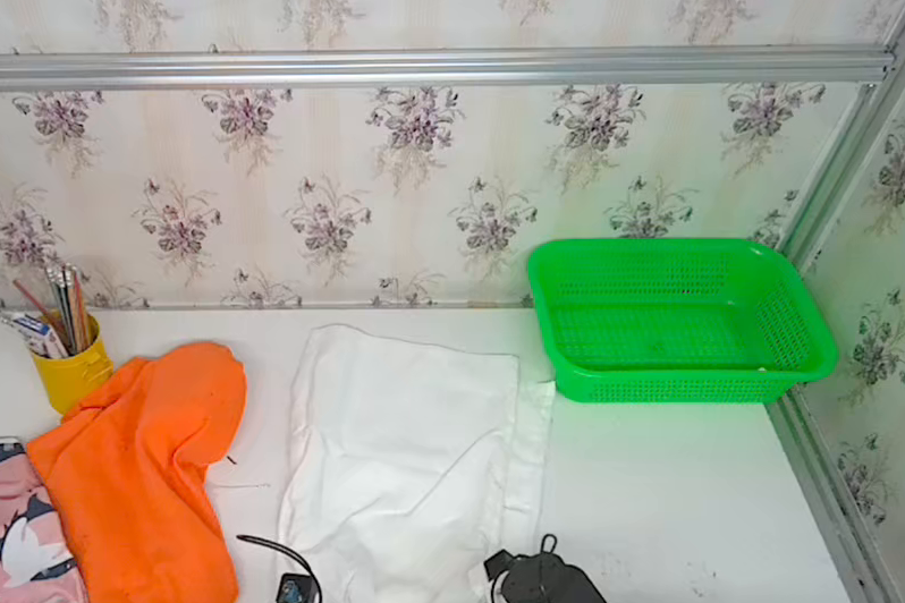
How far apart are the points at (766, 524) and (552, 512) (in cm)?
26.4
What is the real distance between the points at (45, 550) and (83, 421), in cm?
18.4
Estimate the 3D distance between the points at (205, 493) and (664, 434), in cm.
59.6
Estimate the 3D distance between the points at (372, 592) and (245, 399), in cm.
31.2
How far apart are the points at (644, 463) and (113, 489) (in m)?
0.667
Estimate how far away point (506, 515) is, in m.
0.998
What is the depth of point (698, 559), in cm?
97.2
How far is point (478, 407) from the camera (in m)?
1.117
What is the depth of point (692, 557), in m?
0.969
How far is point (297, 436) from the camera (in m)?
1.057
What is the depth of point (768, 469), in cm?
106.1
